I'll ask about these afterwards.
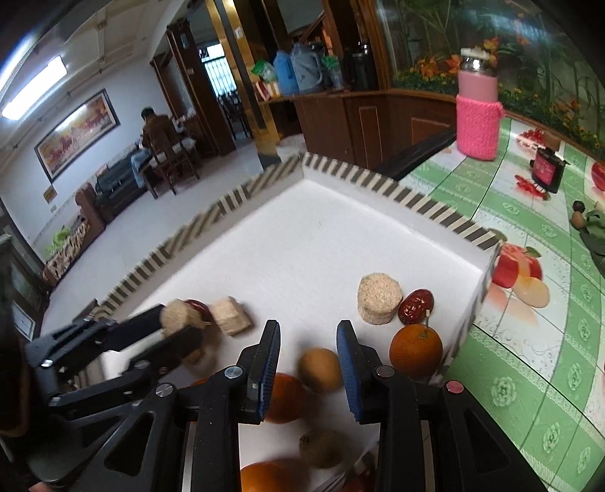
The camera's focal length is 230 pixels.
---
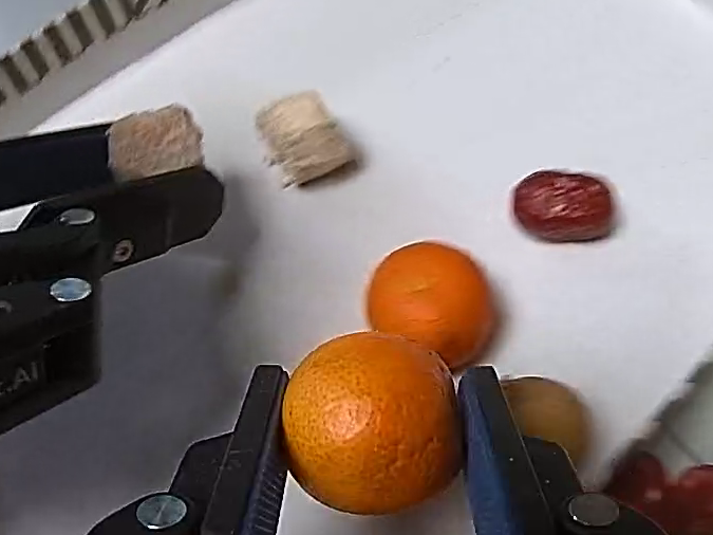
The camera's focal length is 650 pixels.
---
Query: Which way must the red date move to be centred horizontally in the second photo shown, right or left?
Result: left
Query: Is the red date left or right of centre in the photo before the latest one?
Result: right
